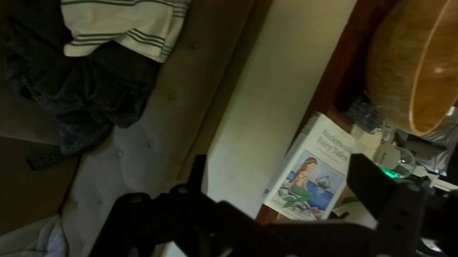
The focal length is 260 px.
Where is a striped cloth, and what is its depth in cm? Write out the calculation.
Location: (140, 23)
Edge pixels: (71, 31), (179, 31)
Apparent size = 179 - 71 = 108 px
Physical size ≈ 26.9 cm
Depth = focal length · physical size / apparent size = 260 · 26.9 / 108 = 64.8 cm
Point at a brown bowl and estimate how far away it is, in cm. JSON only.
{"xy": [412, 55], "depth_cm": 39.0}
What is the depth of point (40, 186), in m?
0.82
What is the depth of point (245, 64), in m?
0.82
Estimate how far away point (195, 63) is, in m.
0.75
